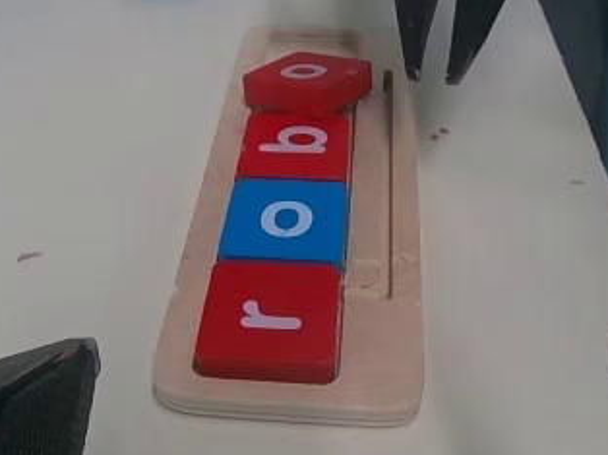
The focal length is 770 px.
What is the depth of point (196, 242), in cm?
20.4
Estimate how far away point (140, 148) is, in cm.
24.2
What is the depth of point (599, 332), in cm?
18.4
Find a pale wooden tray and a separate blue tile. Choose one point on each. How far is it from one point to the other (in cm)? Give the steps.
Pale wooden tray: at (376, 392), depth: about 16.7 cm
Separate blue tile: at (281, 221), depth: about 19.7 cm
Difference in the image plane: about 4.5 cm
Depth difference = 19.7 - 16.7 = 3.0 cm
Total distance = sqrt(difference in the image plane^2 + depth difference^2) = sqrt(4.5^2 + 3.0^2) = 5.4 cm
